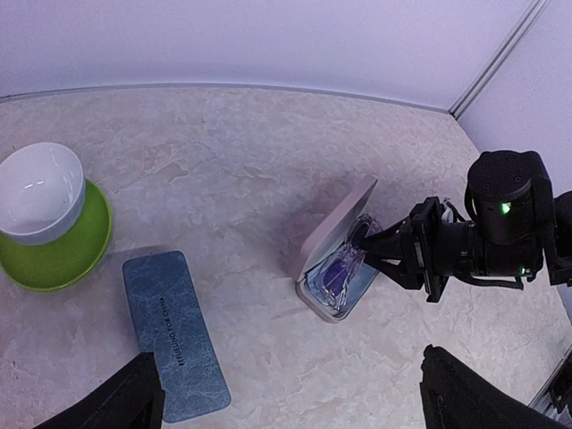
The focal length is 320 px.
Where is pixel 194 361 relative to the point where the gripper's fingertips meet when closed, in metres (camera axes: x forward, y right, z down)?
(0.157, -0.083, 0.079)

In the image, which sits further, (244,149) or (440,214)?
(244,149)

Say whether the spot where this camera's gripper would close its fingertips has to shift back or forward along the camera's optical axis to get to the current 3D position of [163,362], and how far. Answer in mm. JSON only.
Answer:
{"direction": "forward", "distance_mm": 147}

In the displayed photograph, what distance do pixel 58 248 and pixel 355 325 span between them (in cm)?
35.6

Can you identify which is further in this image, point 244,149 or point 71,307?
point 244,149

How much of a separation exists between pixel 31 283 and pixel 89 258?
0.240 ft

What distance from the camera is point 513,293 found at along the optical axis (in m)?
0.49

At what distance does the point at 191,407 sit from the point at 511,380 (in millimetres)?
489

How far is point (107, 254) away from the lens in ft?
1.01

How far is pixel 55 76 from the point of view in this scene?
16.05 inches

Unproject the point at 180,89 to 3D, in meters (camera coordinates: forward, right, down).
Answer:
(0.490, -0.183, -0.214)

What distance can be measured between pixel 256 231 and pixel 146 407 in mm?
309

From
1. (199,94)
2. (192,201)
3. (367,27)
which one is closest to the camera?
(192,201)

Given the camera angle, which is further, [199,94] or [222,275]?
[199,94]

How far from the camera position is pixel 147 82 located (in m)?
0.50

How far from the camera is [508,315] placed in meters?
0.45

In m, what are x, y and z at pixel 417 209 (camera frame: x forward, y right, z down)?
(0.307, 0.135, -0.006)

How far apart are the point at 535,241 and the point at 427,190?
0.35m

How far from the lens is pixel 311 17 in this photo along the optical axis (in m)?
0.49

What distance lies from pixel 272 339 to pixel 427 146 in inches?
21.52

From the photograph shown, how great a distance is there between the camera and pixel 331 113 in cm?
58.8

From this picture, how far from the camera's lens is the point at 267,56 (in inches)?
21.50

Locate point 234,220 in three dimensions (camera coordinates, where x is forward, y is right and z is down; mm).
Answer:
(387, -65, 6)

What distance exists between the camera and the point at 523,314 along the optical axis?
468mm

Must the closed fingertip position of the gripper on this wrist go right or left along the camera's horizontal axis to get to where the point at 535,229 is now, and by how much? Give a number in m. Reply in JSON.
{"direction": "right", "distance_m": 0.208}

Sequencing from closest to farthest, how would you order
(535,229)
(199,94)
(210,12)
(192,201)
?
1. (535,229)
2. (192,201)
3. (210,12)
4. (199,94)

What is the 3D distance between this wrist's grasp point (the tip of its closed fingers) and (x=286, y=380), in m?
0.24
